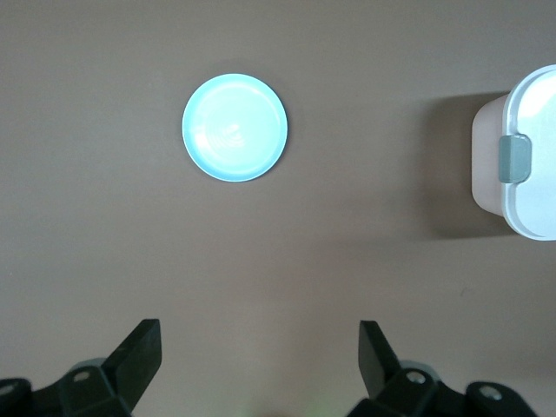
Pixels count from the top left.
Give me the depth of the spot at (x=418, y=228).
24.7 in
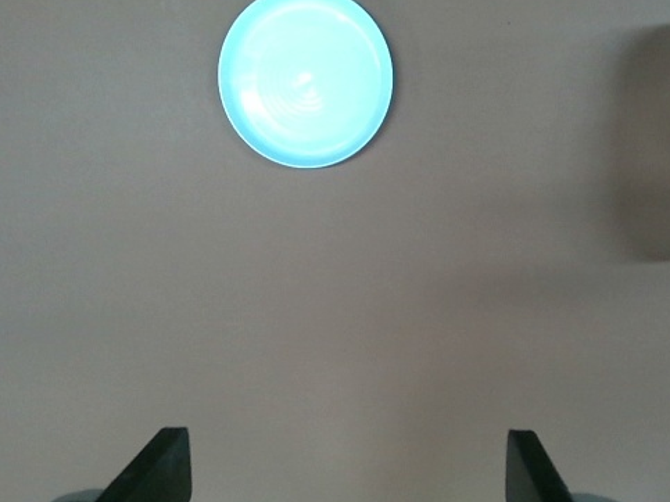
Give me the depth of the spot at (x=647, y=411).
24.6 in
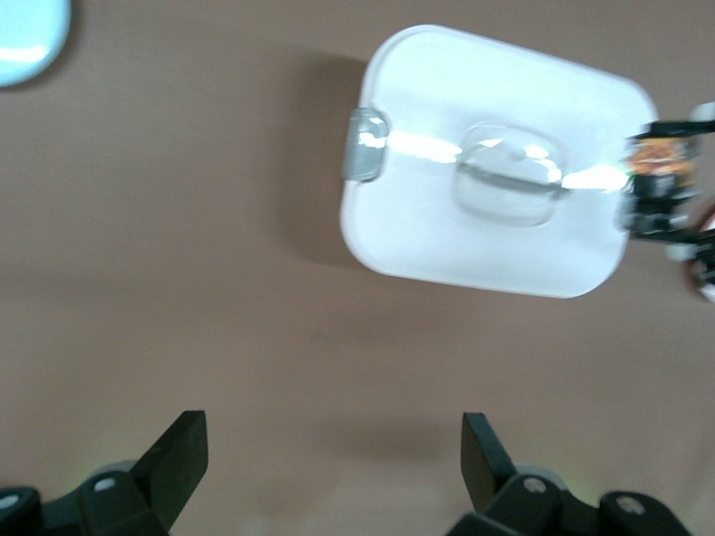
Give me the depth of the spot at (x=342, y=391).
24.9 in
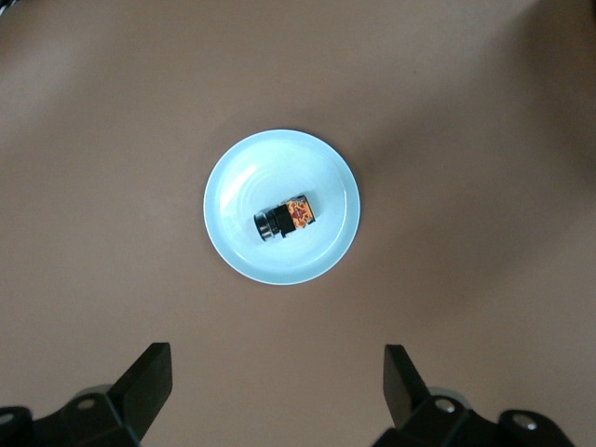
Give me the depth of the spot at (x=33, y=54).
15.9 in
